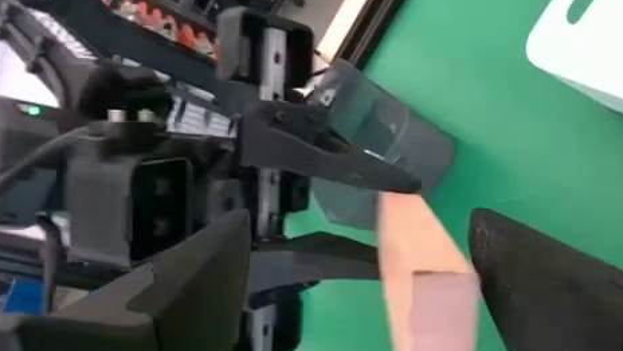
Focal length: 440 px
Q1. What's the 3D distance point (557, 26) to point (559, 92) in mm? Just the number.
A1. 78

Q2. What's the difference between how far point (199, 223) is and how far point (475, 272) is from the camera in mm? Just the number.
A2. 114

Q3. camera to point (557, 26) distance pls
Answer in mm. Just the number.
A3. 295

Q4. Roughly how far is point (243, 69) from point (616, 205) in the actual scene in mm? Just the number.
A4. 269

